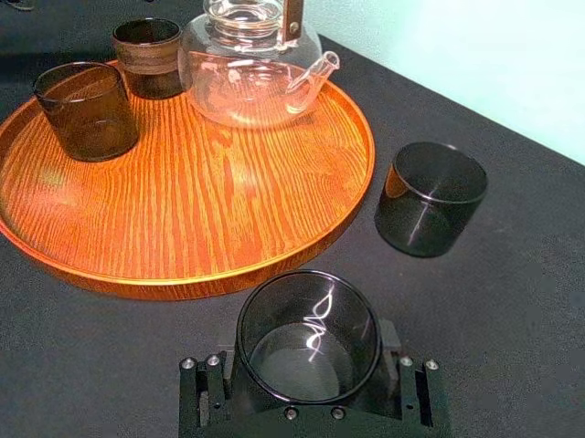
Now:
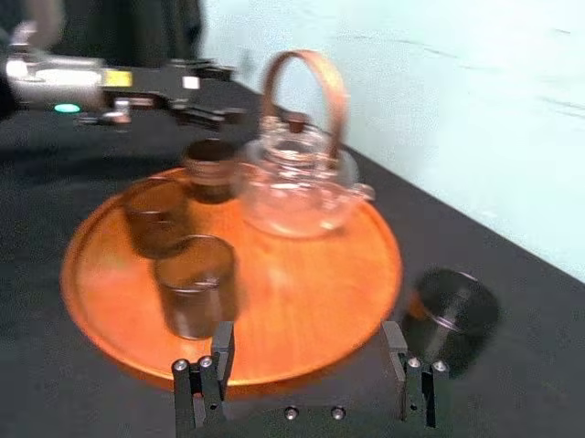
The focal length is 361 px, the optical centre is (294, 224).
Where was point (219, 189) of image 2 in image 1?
[163, 79]
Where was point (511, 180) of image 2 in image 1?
[494, 47]
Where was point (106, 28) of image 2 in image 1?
out of view
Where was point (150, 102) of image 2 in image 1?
out of view
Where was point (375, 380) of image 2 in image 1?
[353, 266]
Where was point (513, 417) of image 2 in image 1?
[496, 287]
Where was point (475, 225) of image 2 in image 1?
[454, 105]
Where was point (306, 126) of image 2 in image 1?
out of view
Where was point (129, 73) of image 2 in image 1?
out of view
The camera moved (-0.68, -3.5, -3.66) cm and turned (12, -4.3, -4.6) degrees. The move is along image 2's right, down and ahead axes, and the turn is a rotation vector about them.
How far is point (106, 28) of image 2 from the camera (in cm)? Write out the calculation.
Match in image 1: out of view, so can't triangulate
Depth by eye ~ 91.0 cm
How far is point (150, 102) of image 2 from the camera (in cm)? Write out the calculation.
Match in image 1: out of view, so can't triangulate
Depth by eye ~ 40.0 cm
